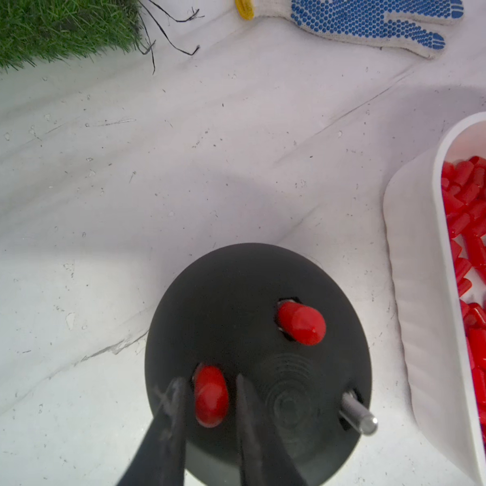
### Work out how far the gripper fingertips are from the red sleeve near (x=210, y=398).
Around 0.3 inches

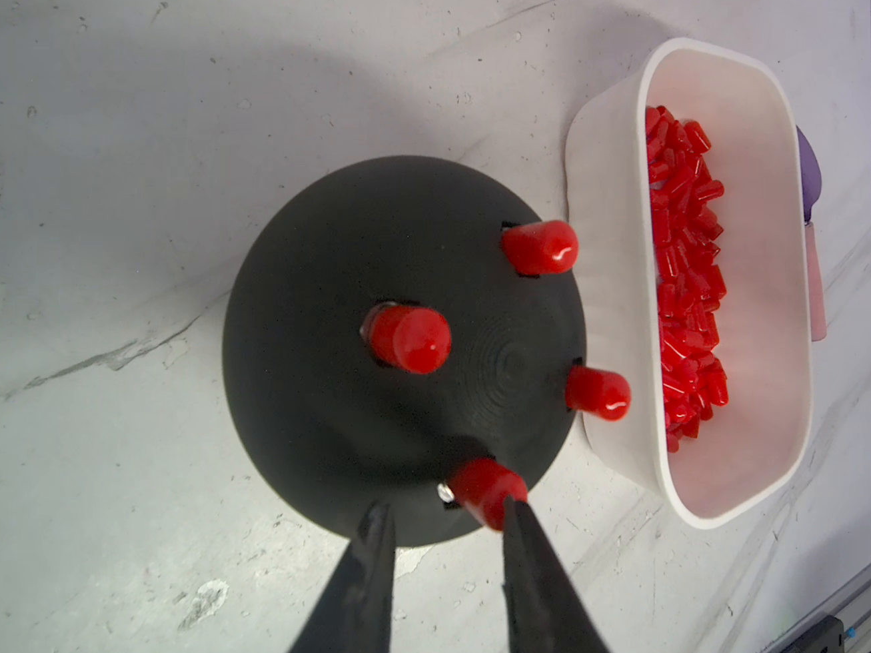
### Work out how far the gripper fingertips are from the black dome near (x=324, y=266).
Around 2.4 inches

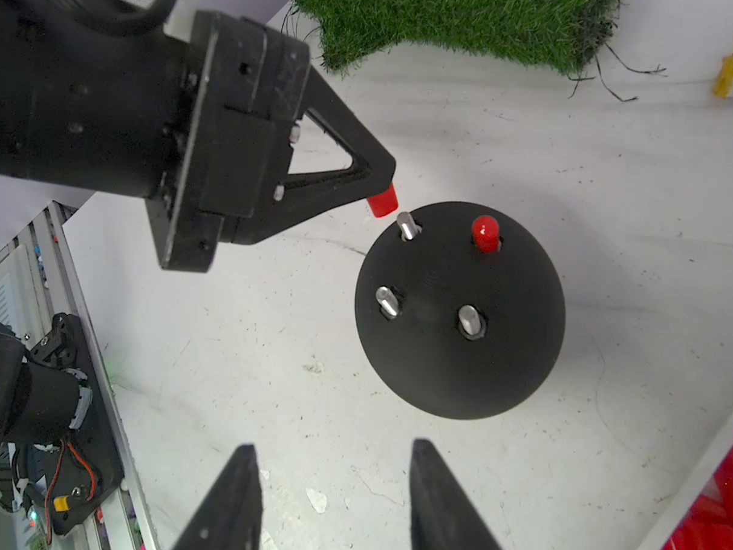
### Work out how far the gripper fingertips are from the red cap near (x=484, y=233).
Around 5.1 inches

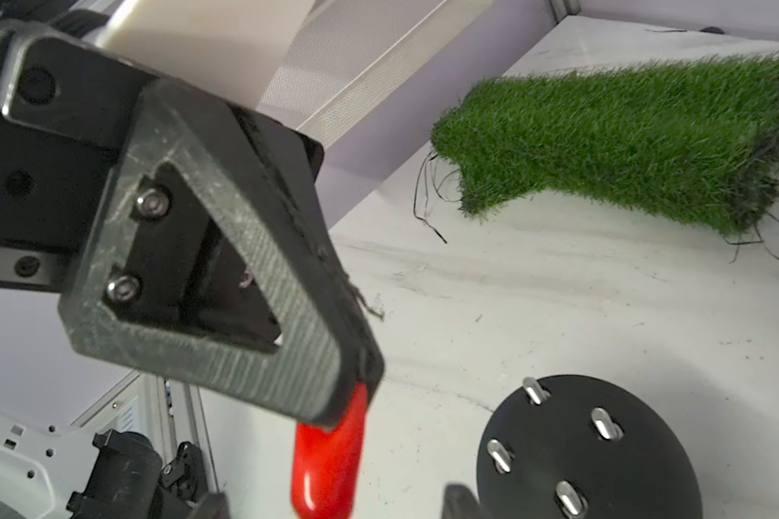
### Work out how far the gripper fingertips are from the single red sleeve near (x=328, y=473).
Around 0.5 inches

